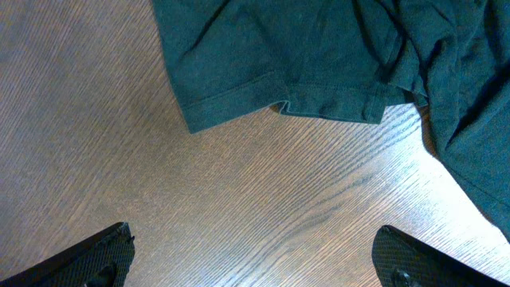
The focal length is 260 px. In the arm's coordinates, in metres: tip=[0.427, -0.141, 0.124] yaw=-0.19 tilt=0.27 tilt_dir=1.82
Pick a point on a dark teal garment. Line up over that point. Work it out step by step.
Dark teal garment: at (333, 59)
Going straight down, the gripper lands at: (271, 155)
Offset right in the picture ~ 0.047 m
Offset up in the picture ~ 0.078 m
Picture right, in the arm's axes = (cos(yaw), sin(yaw)) = (cos(-0.19), sin(-0.19)) = (0.982, -0.189)
Picture up, in the arm's axes = (-sin(yaw), cos(yaw)) = (0.189, 0.982)
Move = offset right * picture right + offset up * picture up = 0.047 * (0.982, -0.189) + 0.078 * (0.189, 0.982) = (0.061, 0.068) m
Goal = tip + move = (0.427, -0.141) + (0.061, 0.068) = (0.488, -0.073) m
Distance to move = sqrt(0.061**2 + 0.068**2) = 0.091 m
Lined up to begin with (within 0.02 m)? 0.091 >= 0.02, so no
